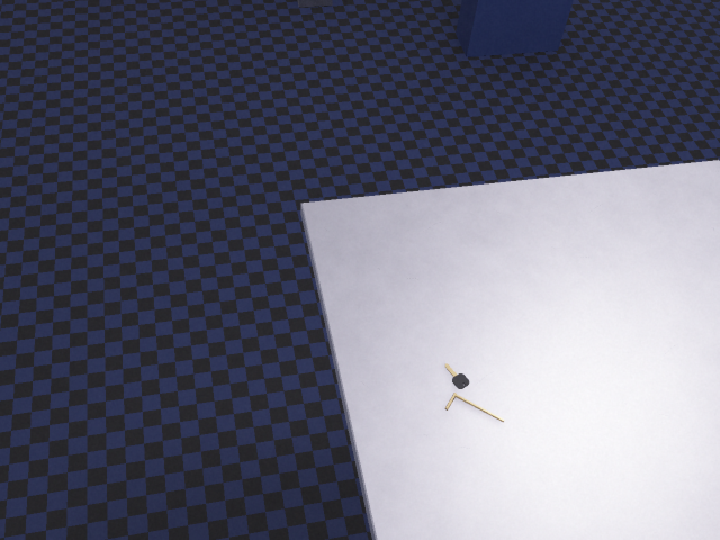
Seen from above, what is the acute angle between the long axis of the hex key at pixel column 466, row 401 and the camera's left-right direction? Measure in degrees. Approximately 30 deg.
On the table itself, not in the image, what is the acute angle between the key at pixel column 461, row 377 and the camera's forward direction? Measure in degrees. Approximately 40 deg.
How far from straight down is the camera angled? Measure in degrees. Approximately 39 deg.
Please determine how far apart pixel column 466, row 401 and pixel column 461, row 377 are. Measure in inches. Approximately 1.6 inches.
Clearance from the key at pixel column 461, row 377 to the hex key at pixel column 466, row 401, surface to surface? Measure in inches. Approximately 0.4 inches.
